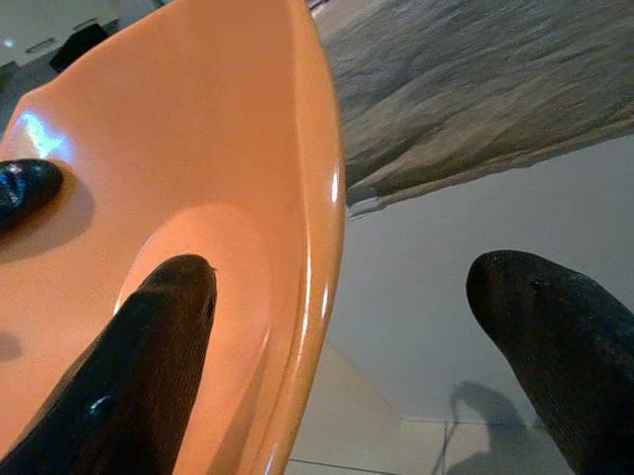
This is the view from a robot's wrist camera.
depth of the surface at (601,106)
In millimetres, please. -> Roughly 323 mm
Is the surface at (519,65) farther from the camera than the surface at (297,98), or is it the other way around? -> The surface at (519,65)
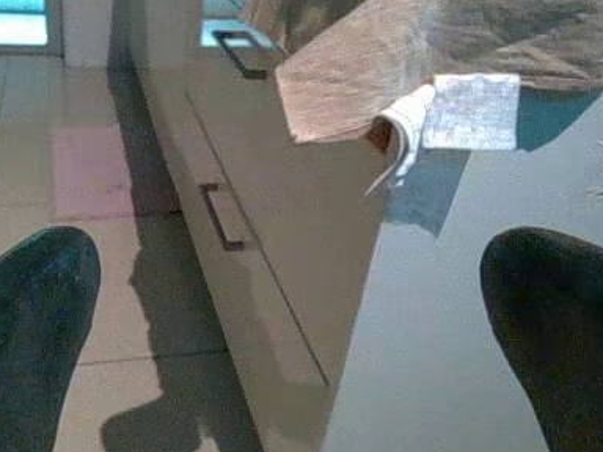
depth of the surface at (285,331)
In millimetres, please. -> Roughly 777 mm
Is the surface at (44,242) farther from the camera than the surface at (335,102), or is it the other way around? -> The surface at (335,102)
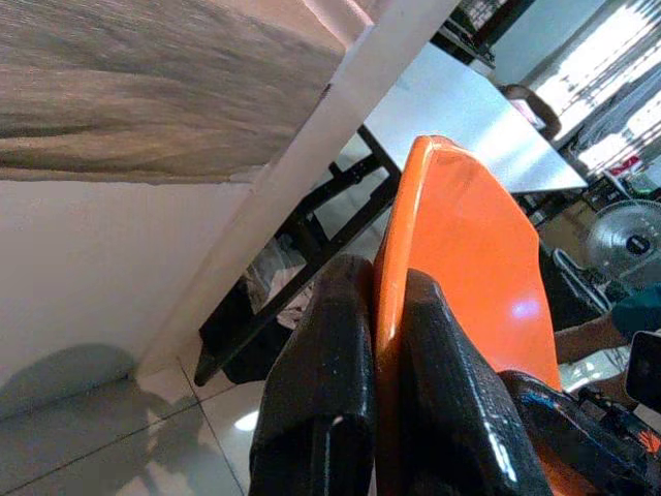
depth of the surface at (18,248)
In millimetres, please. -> Roughly 412 mm
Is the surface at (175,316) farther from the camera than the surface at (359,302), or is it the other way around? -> The surface at (175,316)
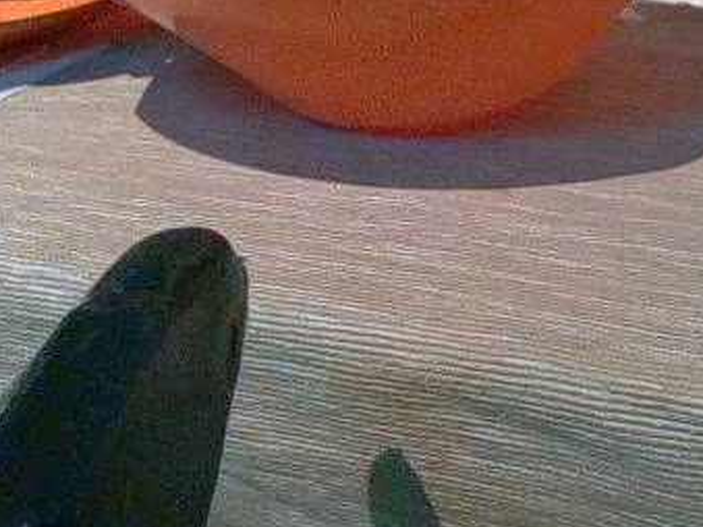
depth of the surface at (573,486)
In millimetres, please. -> Roughly 138 mm
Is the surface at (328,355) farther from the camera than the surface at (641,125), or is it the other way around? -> The surface at (641,125)
